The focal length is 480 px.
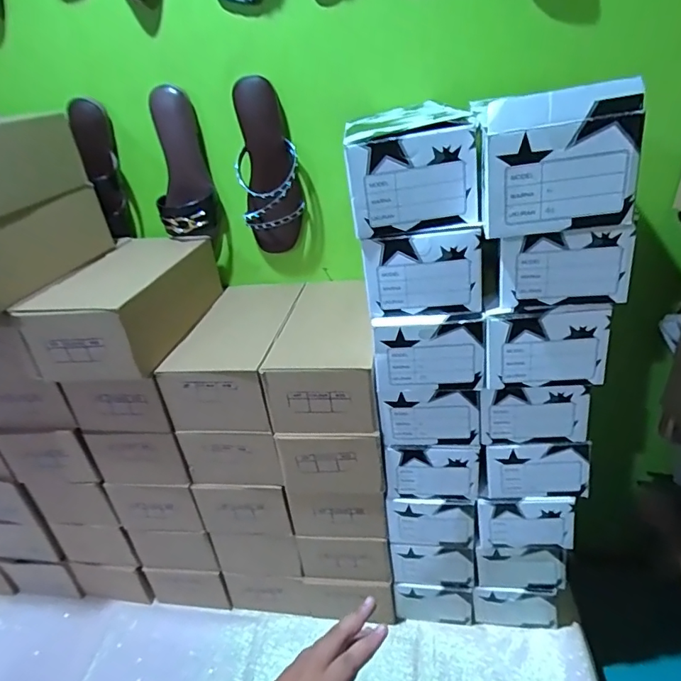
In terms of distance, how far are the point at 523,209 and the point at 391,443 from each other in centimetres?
32.8

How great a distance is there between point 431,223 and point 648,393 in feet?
1.98

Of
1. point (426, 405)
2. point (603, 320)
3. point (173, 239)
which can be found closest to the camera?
point (603, 320)

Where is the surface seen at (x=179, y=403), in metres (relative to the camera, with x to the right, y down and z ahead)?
(-0.212, 0.083, 0.633)

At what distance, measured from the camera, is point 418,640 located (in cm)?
76.7

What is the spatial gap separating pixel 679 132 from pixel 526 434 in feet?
1.48

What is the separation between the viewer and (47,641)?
84.2cm

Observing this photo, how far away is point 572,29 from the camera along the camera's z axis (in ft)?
1.98

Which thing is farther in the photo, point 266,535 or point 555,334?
point 266,535

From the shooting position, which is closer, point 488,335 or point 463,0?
point 488,335

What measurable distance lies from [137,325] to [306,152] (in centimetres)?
35.9

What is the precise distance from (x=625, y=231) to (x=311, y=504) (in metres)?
0.52

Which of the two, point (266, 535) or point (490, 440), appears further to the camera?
point (266, 535)

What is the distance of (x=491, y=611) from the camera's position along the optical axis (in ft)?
2.51

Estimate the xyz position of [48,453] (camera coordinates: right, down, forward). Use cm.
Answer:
(-43.5, 16.9, 71.6)

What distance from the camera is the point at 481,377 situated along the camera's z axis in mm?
540

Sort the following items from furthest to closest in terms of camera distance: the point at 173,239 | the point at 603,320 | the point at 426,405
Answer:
the point at 173,239, the point at 426,405, the point at 603,320

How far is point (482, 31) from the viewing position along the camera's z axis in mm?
621

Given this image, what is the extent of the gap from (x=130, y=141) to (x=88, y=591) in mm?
813

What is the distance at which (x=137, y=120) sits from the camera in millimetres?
770

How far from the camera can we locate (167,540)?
790mm

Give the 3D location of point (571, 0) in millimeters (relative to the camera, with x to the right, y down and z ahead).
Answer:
(282, -415, 586)

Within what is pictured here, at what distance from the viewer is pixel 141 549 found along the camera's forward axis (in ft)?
2.65
